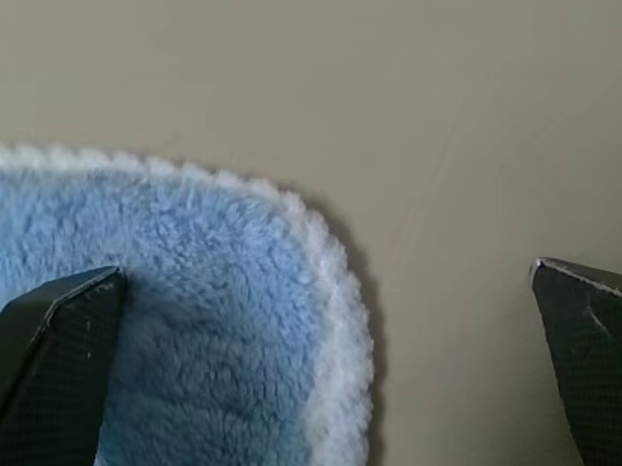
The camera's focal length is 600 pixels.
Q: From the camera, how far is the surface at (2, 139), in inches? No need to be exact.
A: 5 inches
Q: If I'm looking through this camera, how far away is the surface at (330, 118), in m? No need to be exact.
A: 0.12 meters
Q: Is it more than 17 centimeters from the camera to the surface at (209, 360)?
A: no
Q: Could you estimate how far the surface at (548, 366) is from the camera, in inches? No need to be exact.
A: 4 inches
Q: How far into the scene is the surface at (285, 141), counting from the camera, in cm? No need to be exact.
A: 12 centimeters
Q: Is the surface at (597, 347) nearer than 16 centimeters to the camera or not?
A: yes
